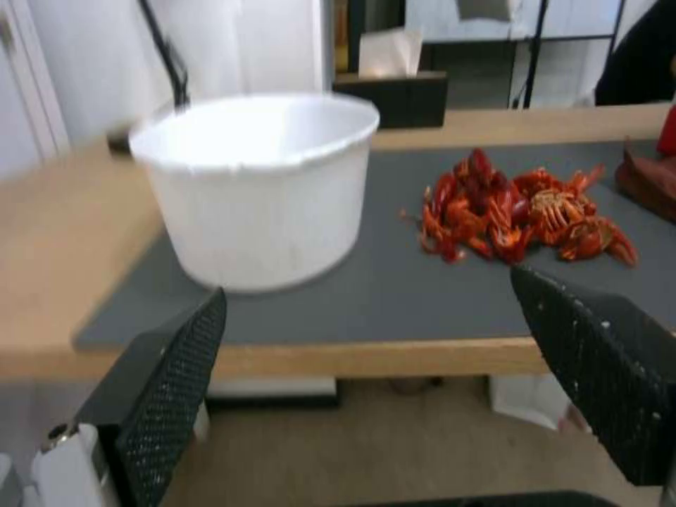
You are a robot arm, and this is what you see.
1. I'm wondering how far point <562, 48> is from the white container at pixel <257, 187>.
Roughly 3.139 m in a straight line.
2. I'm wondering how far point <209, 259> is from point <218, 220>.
Roughly 0.034 m in a straight line.
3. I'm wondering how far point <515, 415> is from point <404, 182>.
Roughly 0.828 m in a straight line.
